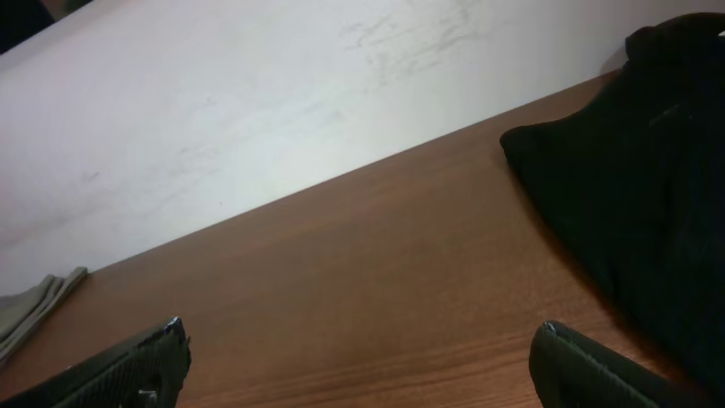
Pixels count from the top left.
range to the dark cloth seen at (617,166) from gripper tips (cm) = 36.2
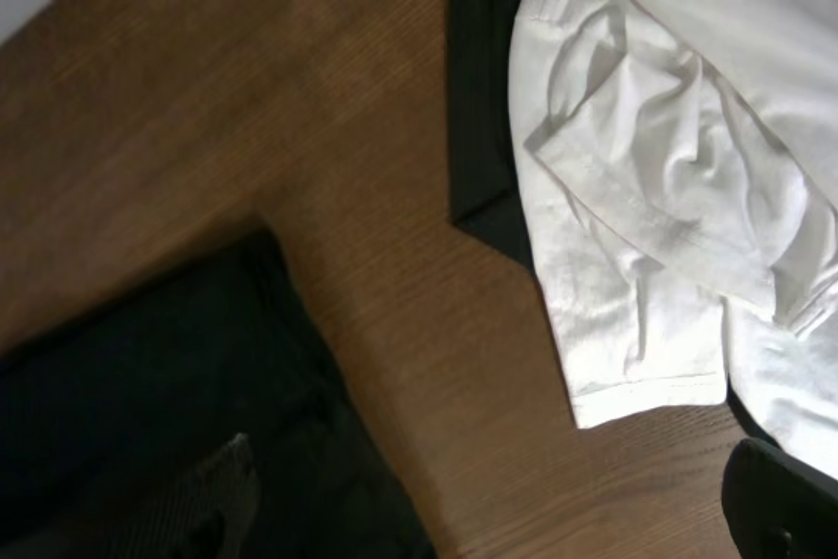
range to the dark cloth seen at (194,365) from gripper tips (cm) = 27.7
